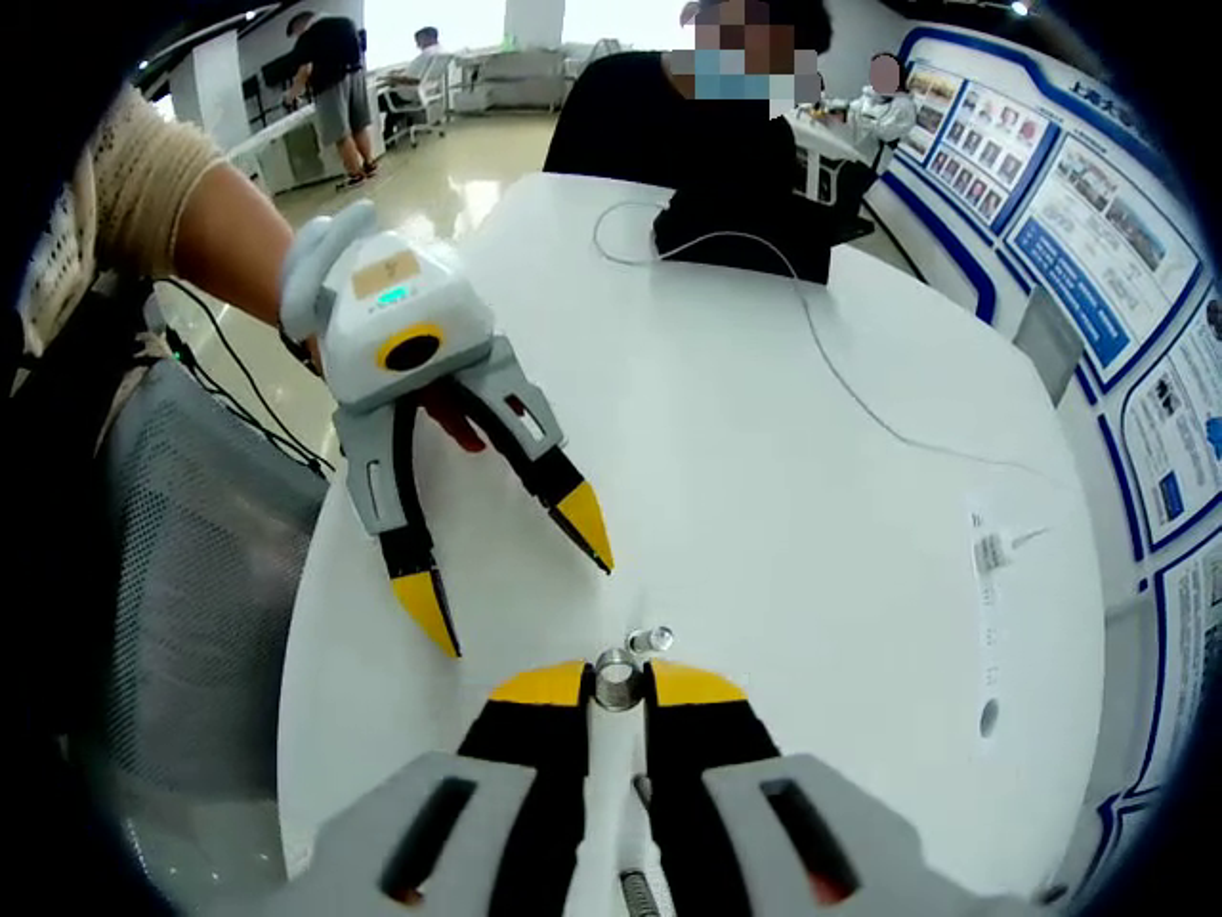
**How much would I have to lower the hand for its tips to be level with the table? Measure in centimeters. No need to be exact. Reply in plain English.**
The tips are 10 cm up.

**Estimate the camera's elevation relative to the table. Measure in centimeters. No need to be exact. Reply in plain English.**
The camera is at 24 cm.

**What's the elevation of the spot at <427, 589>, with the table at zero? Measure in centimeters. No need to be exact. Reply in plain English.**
It's 6 cm up.

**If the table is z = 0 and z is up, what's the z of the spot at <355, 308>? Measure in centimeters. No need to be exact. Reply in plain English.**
It's 16 cm up.

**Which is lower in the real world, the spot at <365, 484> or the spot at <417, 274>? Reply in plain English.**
It's the spot at <365, 484>.

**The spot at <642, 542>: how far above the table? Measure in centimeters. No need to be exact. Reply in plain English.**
Its height is 0 cm.

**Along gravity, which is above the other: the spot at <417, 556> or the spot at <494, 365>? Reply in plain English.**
It's the spot at <494, 365>.

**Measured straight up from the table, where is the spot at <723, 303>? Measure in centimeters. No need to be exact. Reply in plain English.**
It's 0 cm up.

